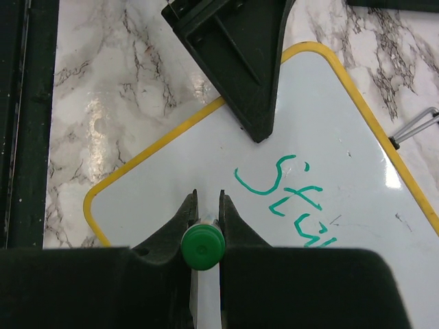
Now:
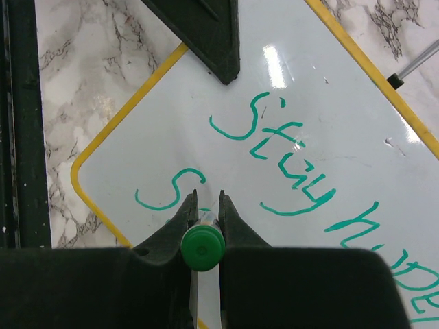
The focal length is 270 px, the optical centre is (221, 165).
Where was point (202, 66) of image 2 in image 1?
[235, 121]
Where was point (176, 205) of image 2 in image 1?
hidden
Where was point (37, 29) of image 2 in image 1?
[56, 43]
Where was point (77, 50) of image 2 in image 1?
[95, 70]
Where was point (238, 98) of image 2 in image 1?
[265, 156]
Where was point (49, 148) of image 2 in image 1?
[53, 166]
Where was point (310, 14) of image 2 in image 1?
[345, 93]
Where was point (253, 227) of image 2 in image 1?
hidden
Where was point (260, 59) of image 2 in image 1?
[292, 126]
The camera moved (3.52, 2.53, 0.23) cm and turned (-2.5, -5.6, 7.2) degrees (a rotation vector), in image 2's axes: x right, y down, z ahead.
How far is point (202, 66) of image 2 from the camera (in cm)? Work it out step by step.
Match in image 1: (235, 121)
Lens distortion: small
Corrected for the turn = (235, 121) rotated by (2.5, 5.6, -7.2) degrees = (255, 105)
Disparity in x = 255 - 202 = 53 px
Pixels from centre = 255 - 221 = 34 px
Depth = (focal length * move right - pixels from centre * move ahead) / disparity = (270 * 3.52 - 34 * 0.23) / 53 = (950.4 - 7.82) / 53 = 942.58 / 53 = 17.8 cm
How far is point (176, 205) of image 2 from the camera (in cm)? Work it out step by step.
Match in image 1: hidden, so can't triangulate
Estimated depth ≈ 20.2 cm
